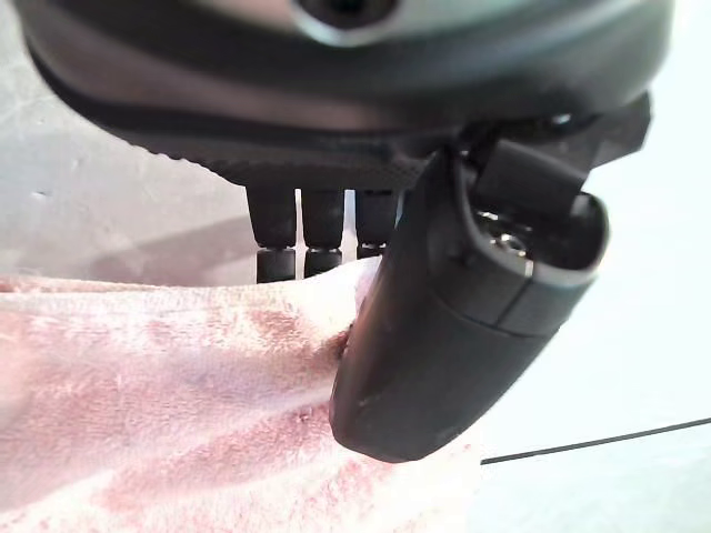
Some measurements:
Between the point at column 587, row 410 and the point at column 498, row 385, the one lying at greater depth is the point at column 587, row 410.
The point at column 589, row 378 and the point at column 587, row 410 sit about 33 mm from each other.
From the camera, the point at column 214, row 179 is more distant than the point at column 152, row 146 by 155 mm.
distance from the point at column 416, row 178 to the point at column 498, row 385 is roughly 47 mm
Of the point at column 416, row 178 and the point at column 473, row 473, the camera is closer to the point at column 416, row 178.
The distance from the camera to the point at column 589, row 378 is 306 mm.
